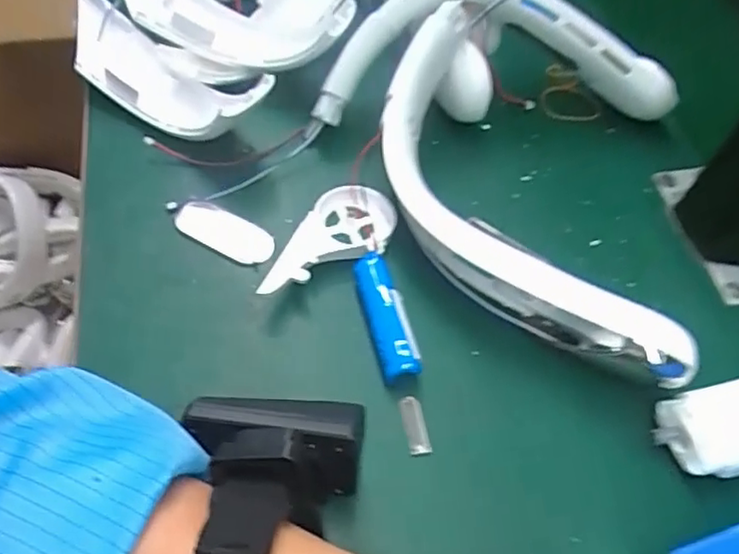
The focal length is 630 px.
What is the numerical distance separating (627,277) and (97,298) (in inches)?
11.76

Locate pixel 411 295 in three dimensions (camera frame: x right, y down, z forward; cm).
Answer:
(2.3, 1.0, 33.6)

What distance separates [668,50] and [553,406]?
1.305 feet

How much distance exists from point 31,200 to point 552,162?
1.004 metres

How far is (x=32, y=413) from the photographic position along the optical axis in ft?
0.760

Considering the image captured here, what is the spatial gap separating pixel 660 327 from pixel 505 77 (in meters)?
0.270

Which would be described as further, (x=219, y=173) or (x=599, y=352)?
(x=219, y=173)

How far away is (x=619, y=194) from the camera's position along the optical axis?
41.1 centimetres

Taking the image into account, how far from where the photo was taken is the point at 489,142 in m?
0.430

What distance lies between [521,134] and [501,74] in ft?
0.236

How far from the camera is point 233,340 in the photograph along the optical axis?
1.077 feet

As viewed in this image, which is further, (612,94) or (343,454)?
(612,94)

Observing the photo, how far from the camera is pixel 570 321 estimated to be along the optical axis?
0.291 metres

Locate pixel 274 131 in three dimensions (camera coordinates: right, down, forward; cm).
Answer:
(-6.5, -10.0, 43.0)

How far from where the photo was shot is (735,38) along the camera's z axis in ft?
1.892

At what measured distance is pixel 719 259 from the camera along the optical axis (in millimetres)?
378

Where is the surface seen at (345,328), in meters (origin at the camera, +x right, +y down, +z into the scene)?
(-0.012, 0.028, 0.340)

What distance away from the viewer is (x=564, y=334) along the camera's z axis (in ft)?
0.980

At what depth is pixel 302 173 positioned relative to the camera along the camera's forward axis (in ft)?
1.340

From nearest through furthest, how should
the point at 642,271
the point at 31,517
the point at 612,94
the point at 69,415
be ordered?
the point at 31,517 → the point at 69,415 → the point at 642,271 → the point at 612,94

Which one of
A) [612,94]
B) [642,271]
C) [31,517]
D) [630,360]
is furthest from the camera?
[612,94]

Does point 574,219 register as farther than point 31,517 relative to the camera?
Yes

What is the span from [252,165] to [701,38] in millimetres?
432
